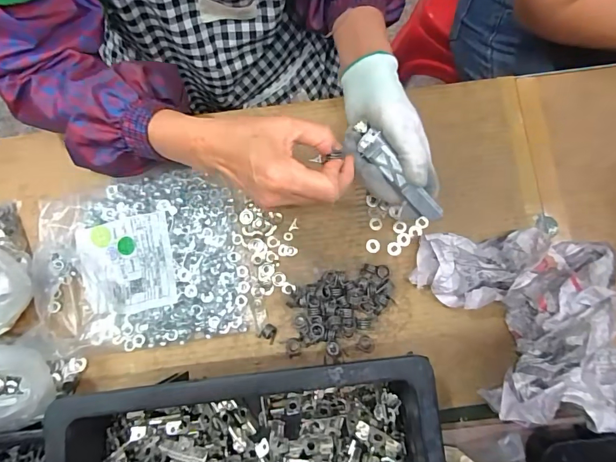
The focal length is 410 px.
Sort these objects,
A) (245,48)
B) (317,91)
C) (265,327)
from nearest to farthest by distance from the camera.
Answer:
(265,327)
(245,48)
(317,91)

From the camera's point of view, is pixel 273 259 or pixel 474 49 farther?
pixel 474 49

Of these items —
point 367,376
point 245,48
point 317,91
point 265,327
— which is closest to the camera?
point 367,376

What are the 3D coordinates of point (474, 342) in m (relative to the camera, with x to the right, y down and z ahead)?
(0.181, 0.120, 0.444)

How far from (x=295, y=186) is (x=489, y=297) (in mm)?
240

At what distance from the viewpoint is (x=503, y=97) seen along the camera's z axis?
0.468m

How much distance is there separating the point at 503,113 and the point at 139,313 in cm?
46.4

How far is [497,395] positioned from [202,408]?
0.294m

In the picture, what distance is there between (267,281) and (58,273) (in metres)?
0.225

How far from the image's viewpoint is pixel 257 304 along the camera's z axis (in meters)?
0.453

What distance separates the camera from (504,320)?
43.8 centimetres

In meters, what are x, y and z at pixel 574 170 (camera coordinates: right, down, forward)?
(0.308, -0.070, 0.456)

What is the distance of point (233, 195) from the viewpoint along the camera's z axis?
467mm

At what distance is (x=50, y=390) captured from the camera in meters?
0.408

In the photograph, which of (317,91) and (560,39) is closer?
(560,39)

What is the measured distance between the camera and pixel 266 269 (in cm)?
45.9

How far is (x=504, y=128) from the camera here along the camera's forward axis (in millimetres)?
464

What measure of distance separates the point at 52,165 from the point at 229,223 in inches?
8.64

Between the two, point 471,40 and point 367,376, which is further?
point 471,40

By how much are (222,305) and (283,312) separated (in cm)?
6.5

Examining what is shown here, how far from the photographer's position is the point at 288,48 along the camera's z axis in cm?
55.3

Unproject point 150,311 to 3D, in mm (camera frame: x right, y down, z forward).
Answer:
(-162, 82, 436)

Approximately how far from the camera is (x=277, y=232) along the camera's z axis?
463 millimetres
